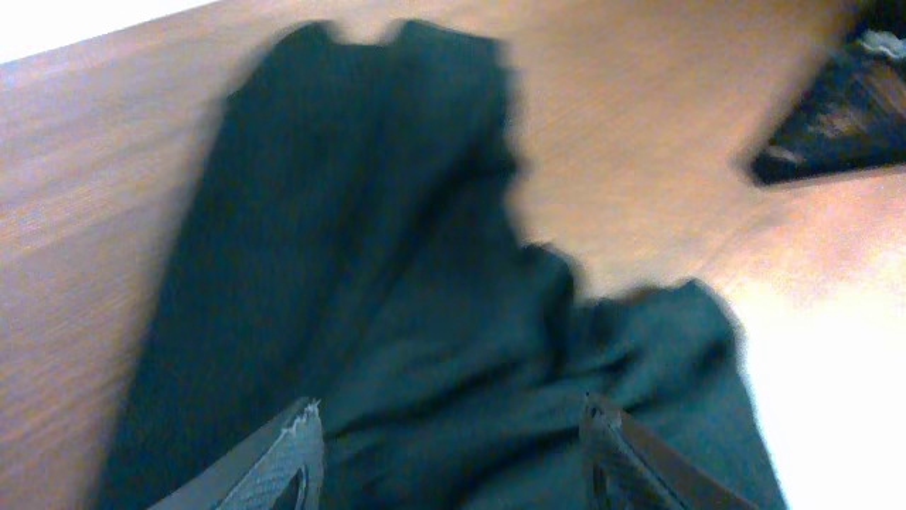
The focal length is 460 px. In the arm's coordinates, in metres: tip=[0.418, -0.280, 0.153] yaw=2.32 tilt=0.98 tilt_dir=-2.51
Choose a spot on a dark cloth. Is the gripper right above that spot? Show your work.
Dark cloth: pixel (360, 291)
Going straight down, the gripper lands at: (401, 471)
Gap right in the picture ≈ -0.029 m
Gap up in the picture ≈ 0.095 m
Picture right, in the arm's axes = (cos(yaw), sin(yaw)) = (cos(2.32), sin(2.32)) = (-0.681, 0.732)
Picture up, in the arm's axes = (-sin(yaw), cos(yaw)) = (-0.732, -0.681)
Move = gap right × picture right + gap up × picture up = -0.029 × (-0.681, 0.732) + 0.095 × (-0.732, -0.681) = (-0.050, -0.086) m
Goal = tip + move = (0.418, -0.280) + (-0.050, -0.086) = (0.368, -0.366) m
Distance to move = √((-0.050)² + (-0.086)²) = 0.099 m
Lined up (within 0.02 m)? 0.099 ≥ 0.02, so no
